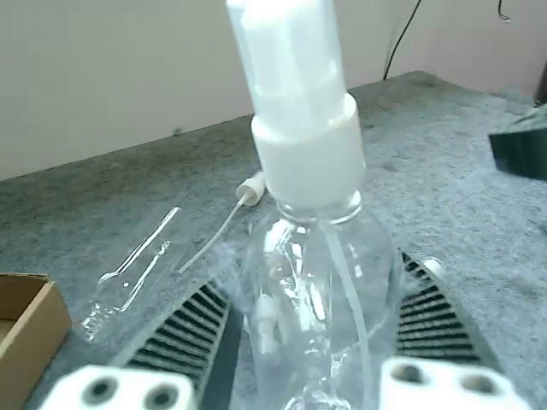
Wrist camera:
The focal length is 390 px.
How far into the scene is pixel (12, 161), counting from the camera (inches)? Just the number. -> 16.0
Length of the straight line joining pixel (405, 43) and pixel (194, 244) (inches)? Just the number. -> 21.8
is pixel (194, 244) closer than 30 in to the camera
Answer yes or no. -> Yes.
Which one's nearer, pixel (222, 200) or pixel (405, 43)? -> pixel (222, 200)
